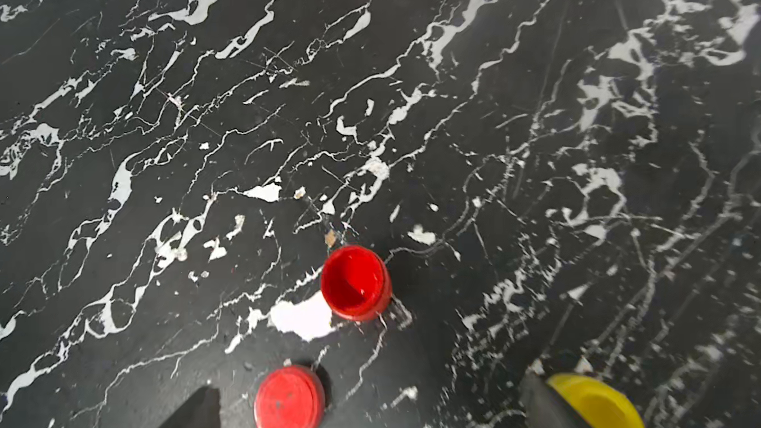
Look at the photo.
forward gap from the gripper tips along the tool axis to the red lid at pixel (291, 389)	6.1cm
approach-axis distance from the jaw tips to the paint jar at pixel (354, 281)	8.9cm
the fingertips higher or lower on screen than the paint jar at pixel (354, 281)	lower
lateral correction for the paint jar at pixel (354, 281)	left
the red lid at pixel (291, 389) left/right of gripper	left
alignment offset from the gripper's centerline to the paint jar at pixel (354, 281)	left 1.2cm / down 3.6cm
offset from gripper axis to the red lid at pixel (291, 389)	left 4.2cm / down 7.6cm
